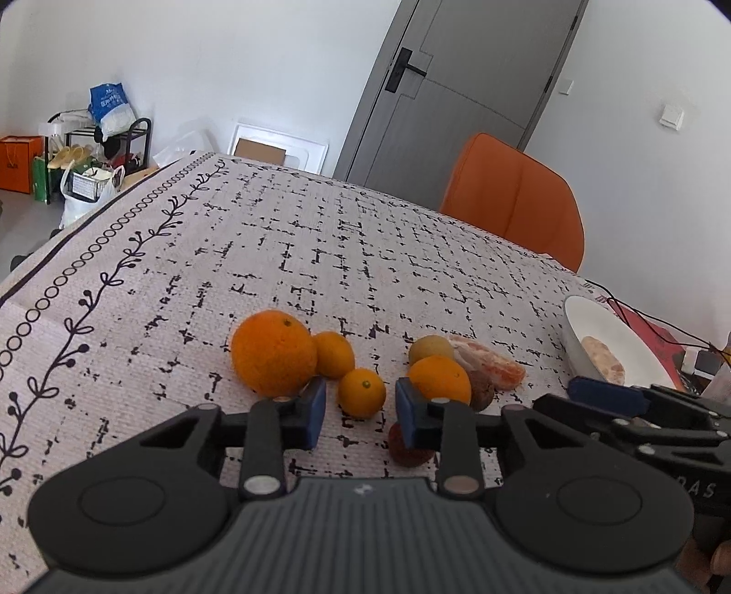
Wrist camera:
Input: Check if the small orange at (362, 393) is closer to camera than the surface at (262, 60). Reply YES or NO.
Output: YES
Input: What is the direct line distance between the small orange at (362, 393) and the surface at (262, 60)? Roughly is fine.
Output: Just about 1629 millimetres.
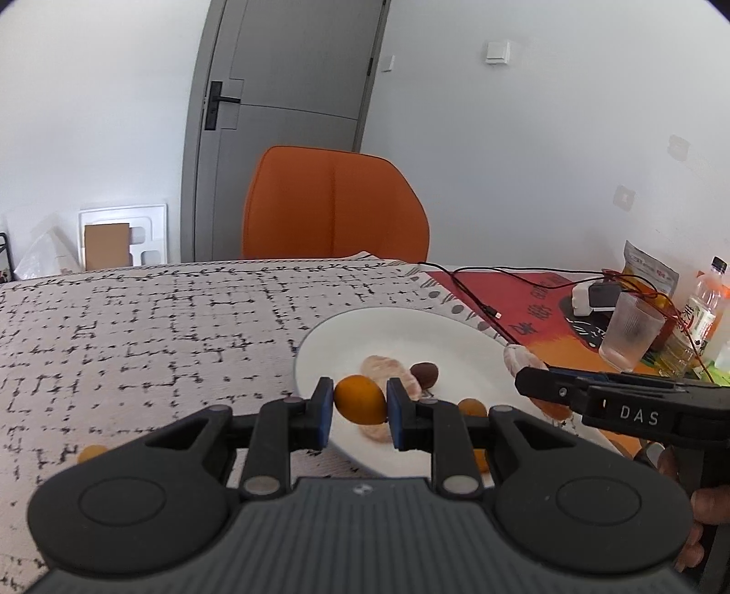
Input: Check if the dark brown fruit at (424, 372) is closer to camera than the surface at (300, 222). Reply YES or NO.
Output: YES
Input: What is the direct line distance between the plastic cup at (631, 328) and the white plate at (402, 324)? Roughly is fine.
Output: Just about 346 millimetres.
